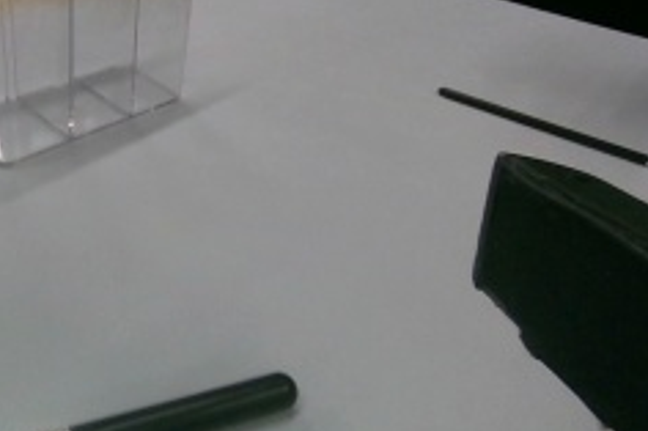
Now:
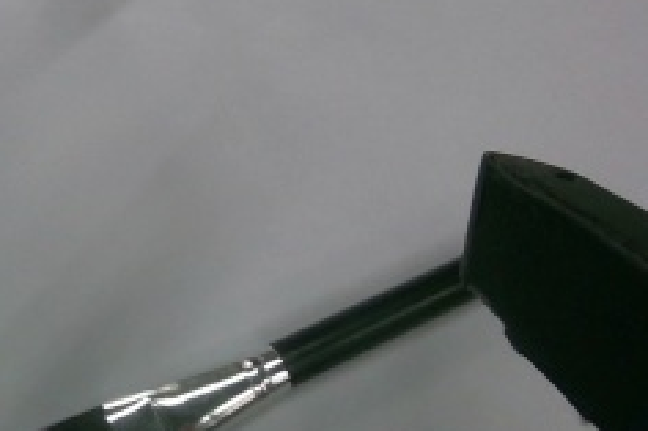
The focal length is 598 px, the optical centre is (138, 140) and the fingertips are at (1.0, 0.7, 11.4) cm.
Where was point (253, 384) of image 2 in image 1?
out of view
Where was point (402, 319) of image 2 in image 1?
[197, 421]
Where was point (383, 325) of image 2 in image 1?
[172, 421]
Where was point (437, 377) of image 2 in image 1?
out of view
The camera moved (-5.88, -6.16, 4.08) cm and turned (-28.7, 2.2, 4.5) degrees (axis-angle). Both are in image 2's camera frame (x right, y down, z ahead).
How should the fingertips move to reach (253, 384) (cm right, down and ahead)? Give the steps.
Match in image 1: out of view, so can't triangulate
Estimated depth ≈ 15.7 cm
Right of the camera = (x - centre x) * depth / focal length = (253 - 138) * 15.7 / 598 = 3.0 cm
Down from the camera = (y - centre y) * depth / focal length = (384 - 140) * 15.7 / 598 = 6.4 cm
Offset = (right, down, depth) - fingertips = (3.0, 6.4, 15.7) - (1.0, 0.7, 11.4) = (2.0, 5.7, 4.3) cm
Between the fingers? no
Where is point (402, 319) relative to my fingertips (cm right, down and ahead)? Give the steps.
Match in image 1: (197, 421)
Lens distortion: small
With the camera's turn undone = (197, 421) rotated by (28.7, -2.2, -4.5) degrees = (178, 99)
Shift in x = 178 - 402 = -224 px
Pixels from centre = 178 - 138 = 40 px
Depth = (focal length * move right - pixels from centre * move ahead) / shift = (598 * (-5.88) - 40 * 4.08) / (-224) = (-3516.24 - 163.2) / (-224) = -3679.44 / (-224) = 16.4 cm
Right of the camera = (x - centre x) * depth / focal length = (402 - 138) * 16.4 / 598 = 7.2 cm
Down from the camera = (y - centre y) * depth / focal length = (319 - 140) * 16.4 / 598 = 4.9 cm
Offset = (right, down, depth) - fingertips = (7.2, 4.9, 16.4) - (1.0, 0.7, 11.4) = (6.2, 4.2, 5.0) cm
Between the fingers? no
